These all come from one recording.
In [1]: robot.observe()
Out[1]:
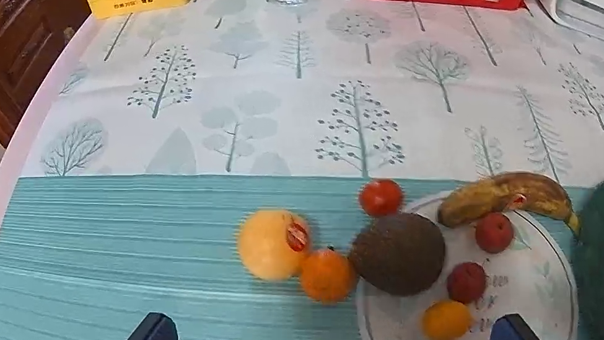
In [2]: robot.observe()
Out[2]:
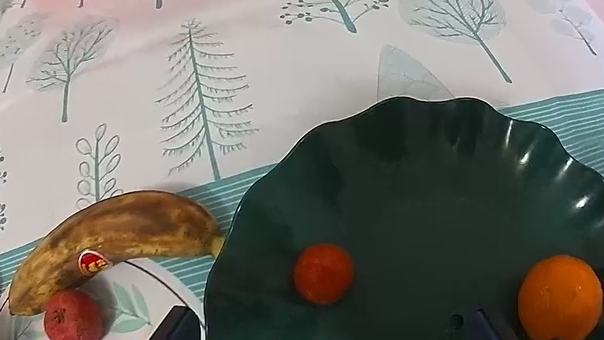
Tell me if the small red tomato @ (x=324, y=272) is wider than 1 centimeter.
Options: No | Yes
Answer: Yes
